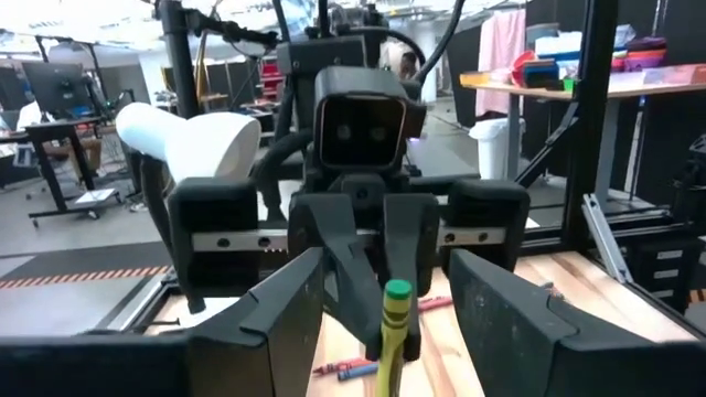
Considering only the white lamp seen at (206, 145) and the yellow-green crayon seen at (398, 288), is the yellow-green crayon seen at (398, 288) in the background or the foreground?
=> the foreground
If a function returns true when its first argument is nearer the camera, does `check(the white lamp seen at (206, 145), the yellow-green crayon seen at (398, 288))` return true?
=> no
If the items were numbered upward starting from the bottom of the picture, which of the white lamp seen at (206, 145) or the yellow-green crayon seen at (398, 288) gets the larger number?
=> the white lamp
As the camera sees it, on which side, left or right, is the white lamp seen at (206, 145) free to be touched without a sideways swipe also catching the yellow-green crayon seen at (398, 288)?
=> left
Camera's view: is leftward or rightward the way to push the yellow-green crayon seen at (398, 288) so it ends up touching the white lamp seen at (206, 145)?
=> leftward
